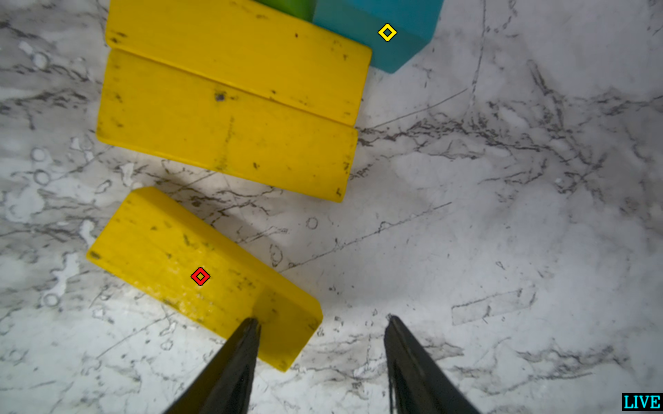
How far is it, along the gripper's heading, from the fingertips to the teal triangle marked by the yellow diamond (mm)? ~36 millimetres
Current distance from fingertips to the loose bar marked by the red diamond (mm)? ~54 millimetres
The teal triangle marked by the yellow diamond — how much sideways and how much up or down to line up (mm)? right: 22 millimetres and up: 101 millimetres
